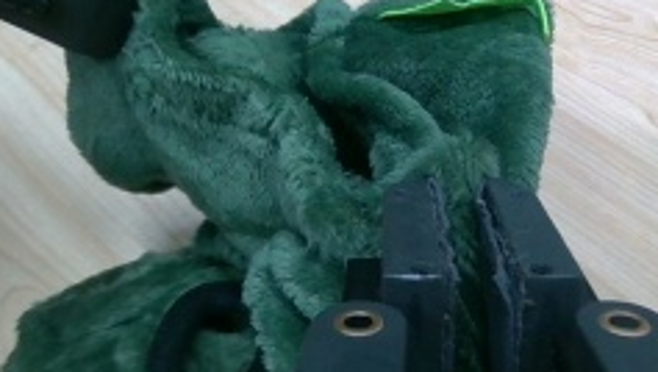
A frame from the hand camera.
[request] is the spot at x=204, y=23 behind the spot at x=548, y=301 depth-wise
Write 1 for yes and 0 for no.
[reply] 1
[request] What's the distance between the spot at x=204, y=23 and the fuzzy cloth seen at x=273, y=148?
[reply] 2.3 inches
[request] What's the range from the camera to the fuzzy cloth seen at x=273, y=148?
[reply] 5.2 inches
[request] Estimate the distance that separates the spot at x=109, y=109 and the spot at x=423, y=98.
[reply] 3.4 inches
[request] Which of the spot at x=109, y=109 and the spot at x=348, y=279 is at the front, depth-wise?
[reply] the spot at x=348, y=279
